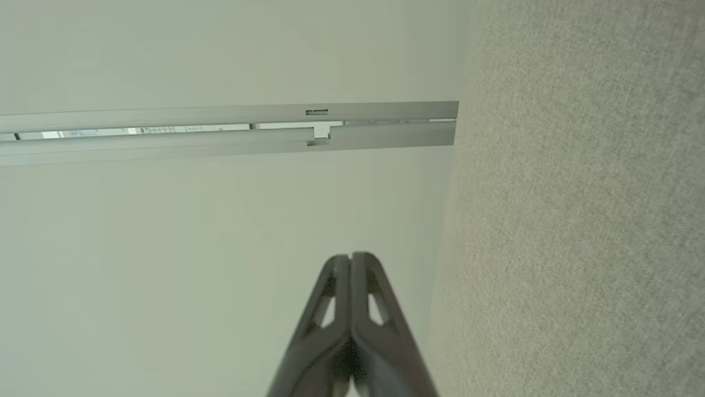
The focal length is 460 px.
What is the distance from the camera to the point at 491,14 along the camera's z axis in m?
0.303

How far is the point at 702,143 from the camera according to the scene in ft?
0.479

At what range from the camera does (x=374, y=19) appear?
63.1 centimetres

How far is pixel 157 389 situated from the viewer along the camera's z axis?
35.16 inches

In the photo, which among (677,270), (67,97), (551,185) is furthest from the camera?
(67,97)

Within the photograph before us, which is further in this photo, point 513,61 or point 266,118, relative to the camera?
point 266,118

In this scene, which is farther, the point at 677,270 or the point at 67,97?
the point at 67,97

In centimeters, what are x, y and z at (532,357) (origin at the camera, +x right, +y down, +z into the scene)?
(10.1, 9.0, 25.4)

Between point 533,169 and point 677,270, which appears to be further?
point 533,169

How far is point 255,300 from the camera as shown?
0.821m

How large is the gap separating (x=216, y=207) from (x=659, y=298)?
25.66 inches

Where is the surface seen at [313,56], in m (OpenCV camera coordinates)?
(-0.053, -0.196, 0.644)

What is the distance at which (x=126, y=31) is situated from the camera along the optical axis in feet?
1.965

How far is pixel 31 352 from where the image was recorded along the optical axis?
32.03 inches

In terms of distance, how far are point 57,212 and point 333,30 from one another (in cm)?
51.1

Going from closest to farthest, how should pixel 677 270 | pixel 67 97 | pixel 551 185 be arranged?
pixel 677 270 < pixel 551 185 < pixel 67 97

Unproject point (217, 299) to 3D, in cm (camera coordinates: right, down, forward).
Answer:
(-24.5, 18.3, 81.0)

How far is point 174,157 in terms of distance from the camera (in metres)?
0.683

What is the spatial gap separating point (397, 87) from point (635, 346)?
0.551m

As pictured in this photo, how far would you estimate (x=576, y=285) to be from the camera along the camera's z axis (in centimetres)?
21.1

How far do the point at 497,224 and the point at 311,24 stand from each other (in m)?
0.440

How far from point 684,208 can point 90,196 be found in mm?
750

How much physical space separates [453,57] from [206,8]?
34.5cm
